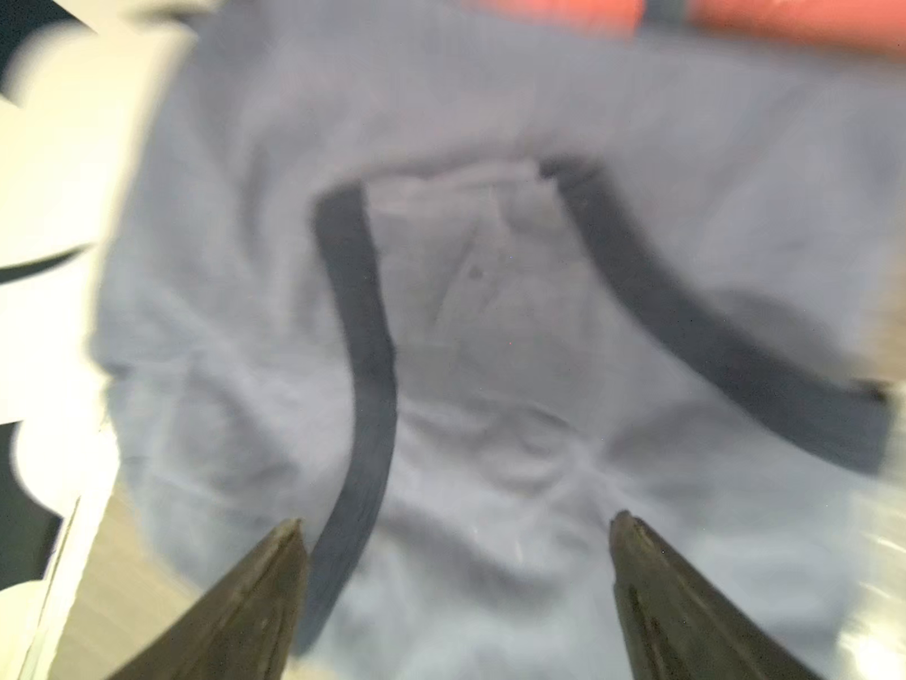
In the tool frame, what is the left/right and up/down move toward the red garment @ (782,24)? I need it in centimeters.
Right 11.0 centimeters and up 11.7 centimeters
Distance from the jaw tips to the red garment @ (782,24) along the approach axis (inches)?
3.6 inches
